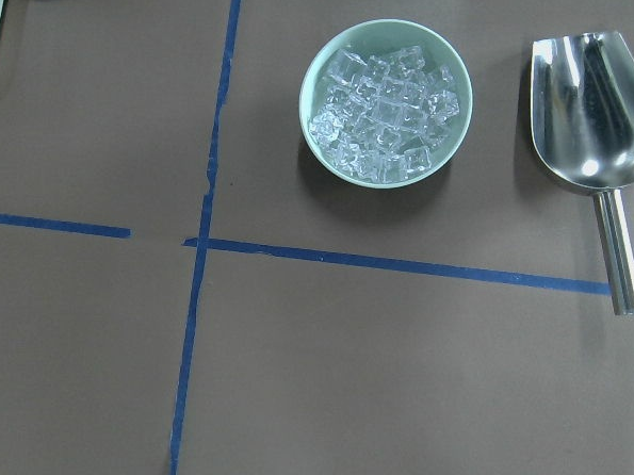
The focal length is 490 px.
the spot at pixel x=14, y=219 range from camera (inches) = 19.2
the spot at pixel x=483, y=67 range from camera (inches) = 17.3
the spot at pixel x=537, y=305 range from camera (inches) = 16.5
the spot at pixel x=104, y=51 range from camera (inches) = 19.1
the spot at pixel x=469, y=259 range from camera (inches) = 16.9
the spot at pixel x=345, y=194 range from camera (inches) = 17.6
